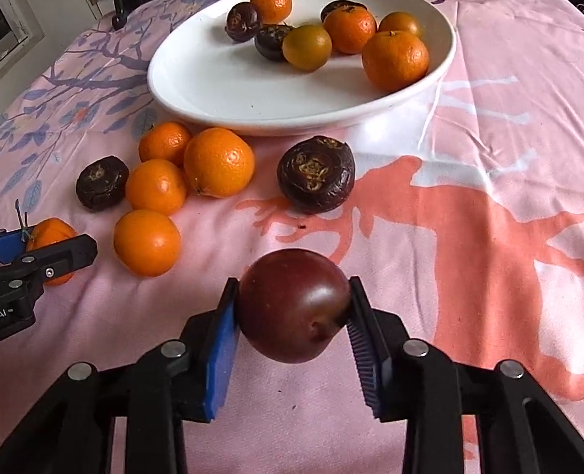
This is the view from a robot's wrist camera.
At what distance from the camera does the dark red plum at (x=293, y=305) appear (centimetres)? Format: JSON
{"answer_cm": 9.8}
At what distance from the camera does the spot at (x=405, y=217) appear (centimetres)? Format: JSON
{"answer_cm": 16.1}
At what distance from the camera does the spot at (x=248, y=348) appear (centimetres)? Format: JSON
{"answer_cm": 14.3}
At what distance from the camera does the spot at (x=526, y=322) appear (centimetres)? Format: JSON
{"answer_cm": 12.0}
At what distance from the camera does the spot at (x=538, y=224) appear (centimetres)? Format: JSON
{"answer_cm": 14.1}
At what distance from the camera does the spot at (x=507, y=104) appear (centimetres)? Format: JSON
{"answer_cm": 18.5}
So how far away from us is the spot at (x=575, y=270) in this picture (centimetres)? Format: JSON
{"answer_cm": 12.3}
